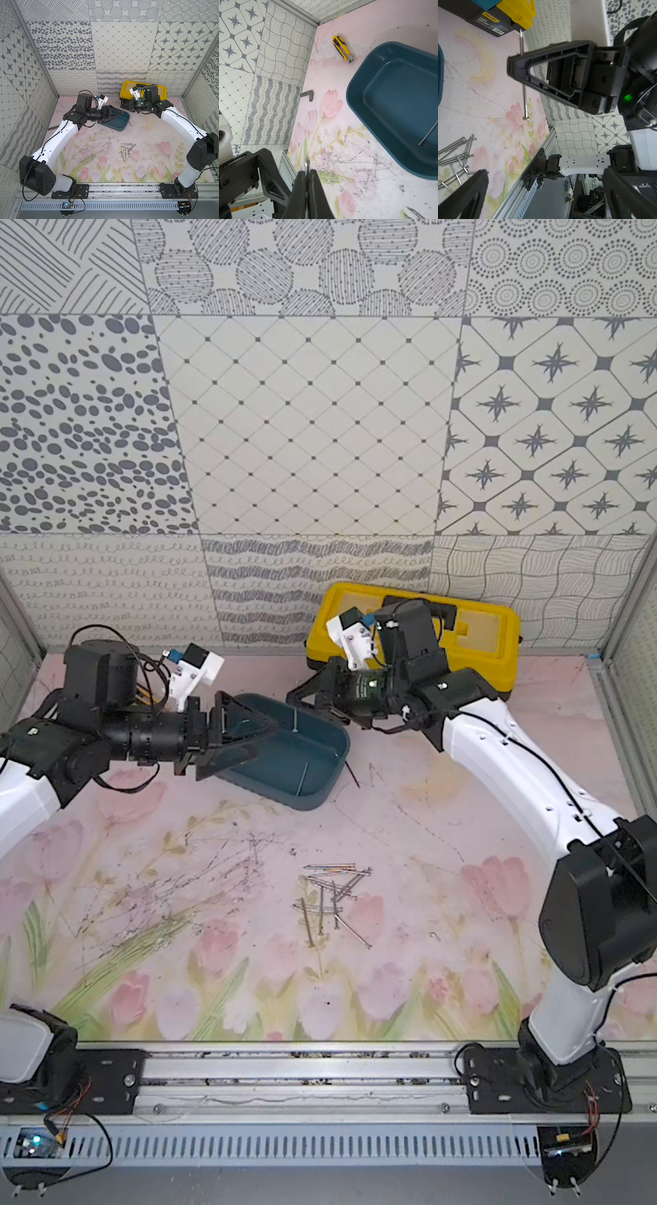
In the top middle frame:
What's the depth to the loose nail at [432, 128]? 10.9 in
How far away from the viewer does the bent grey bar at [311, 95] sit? 23.0 in
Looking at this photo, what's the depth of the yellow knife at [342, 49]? 18.1 in
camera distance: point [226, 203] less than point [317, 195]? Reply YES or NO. NO
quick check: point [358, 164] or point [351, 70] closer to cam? point [358, 164]
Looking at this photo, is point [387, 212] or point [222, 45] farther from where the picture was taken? point [222, 45]
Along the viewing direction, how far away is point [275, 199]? 6.7 in
